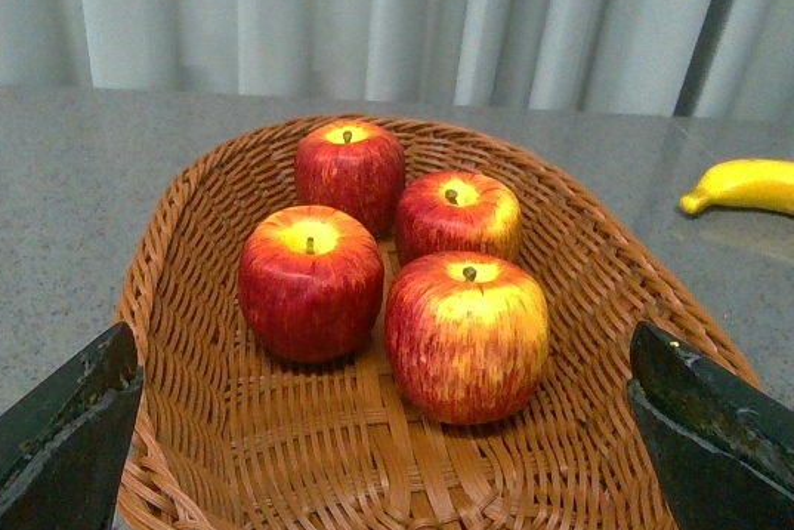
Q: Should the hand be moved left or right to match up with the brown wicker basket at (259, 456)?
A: Left
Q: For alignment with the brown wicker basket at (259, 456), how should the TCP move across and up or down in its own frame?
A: Left 1.3 inches / down 5.5 inches
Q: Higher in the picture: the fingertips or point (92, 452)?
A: The fingertips
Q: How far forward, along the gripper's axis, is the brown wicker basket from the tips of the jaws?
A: 3.1 inches
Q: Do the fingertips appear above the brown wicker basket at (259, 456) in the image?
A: Yes
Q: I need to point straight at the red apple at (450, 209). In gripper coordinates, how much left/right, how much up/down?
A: Right 2.3 inches / down 3.3 inches
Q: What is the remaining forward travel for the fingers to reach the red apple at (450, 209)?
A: 7.3 inches
